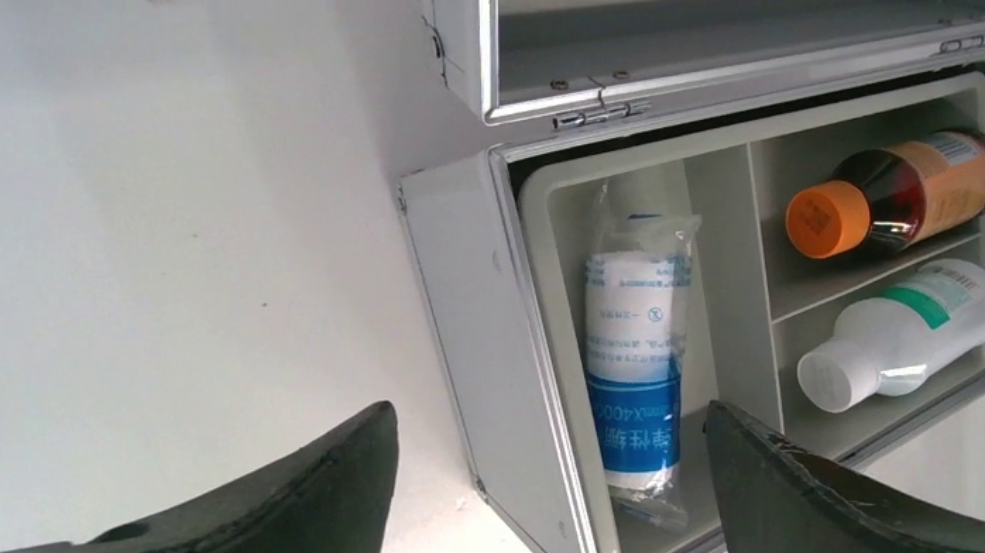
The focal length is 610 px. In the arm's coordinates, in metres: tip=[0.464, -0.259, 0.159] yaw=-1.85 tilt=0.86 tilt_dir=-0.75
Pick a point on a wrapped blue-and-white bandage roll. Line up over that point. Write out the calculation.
Wrapped blue-and-white bandage roll: at (638, 353)
Spot straight below the gripper: (406, 341)
Offset right in the image ≈ 0.052 m
Offset up in the image ≈ 0.006 m
Image right, in the arm's axes = (cos(yaw), sin(yaw)) = (cos(-1.85), sin(-1.85)) = (-0.276, -0.961)
Image up, in the arm's axes = (-sin(yaw), cos(yaw)) = (0.961, -0.276)
Move = offset right · image right + offset up · image up = 0.052 · (-0.276, -0.961) + 0.006 · (0.961, -0.276) = (-0.009, -0.052) m
New position = tip + move = (0.464, -0.259) + (-0.009, -0.052) = (0.455, -0.311) m
Length of the move = √((-0.009)² + (-0.052)²) = 0.053 m
Lined up before moving (within 0.02 m)? 0.053 ≥ 0.02, so no
